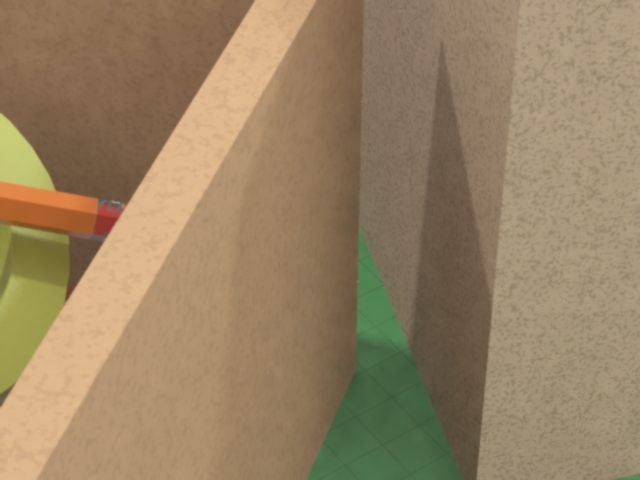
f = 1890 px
What is the depth value of the spot at x=517, y=180? (Unit: inches) 18.6
Which is the more faraway one, the spot at x=561, y=148 or the spot at x=355, y=322? spot at x=355, y=322
Measure how far the spot at x=87, y=116 and the spot at x=614, y=263 are from each other. (Unit: inches) 6.2
Based on this photo, what's the distance between the spot at x=208, y=19 and the spot at x=561, y=148? (Unit: inches) 4.1
What is the distance between the camera and the spot at x=208, y=19? (Unit: inches) 19.9
Along the viewing direction, how far away is the spot at x=87, y=116? (Unit: inches) 21.5
